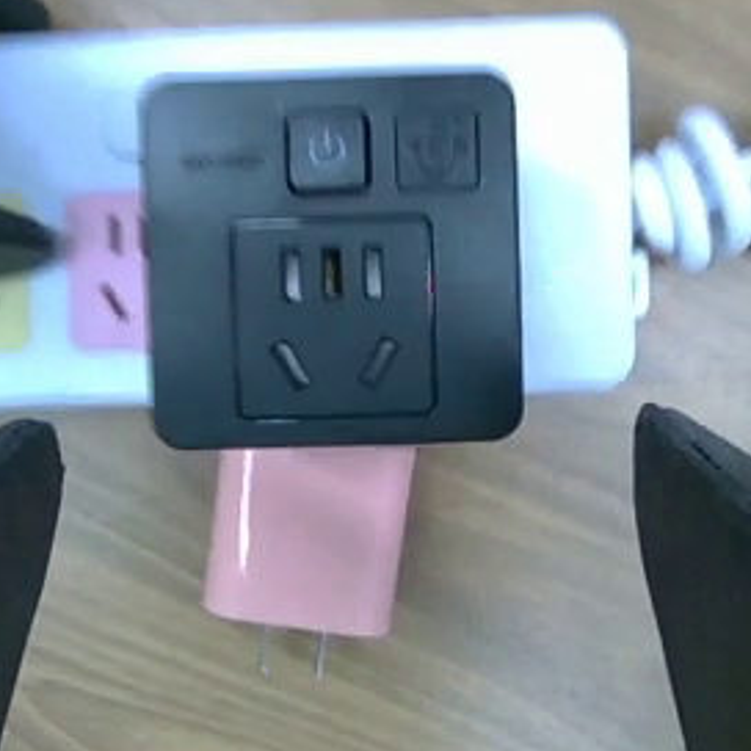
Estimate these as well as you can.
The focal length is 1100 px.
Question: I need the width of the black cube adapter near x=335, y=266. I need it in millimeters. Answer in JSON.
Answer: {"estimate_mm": 58}

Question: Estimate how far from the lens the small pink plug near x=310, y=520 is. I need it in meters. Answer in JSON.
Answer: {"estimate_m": 0.234}

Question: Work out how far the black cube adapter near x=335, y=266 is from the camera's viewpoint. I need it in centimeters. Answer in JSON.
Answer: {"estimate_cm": 17.2}

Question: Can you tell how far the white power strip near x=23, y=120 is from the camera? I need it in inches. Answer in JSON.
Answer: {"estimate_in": 9.0}

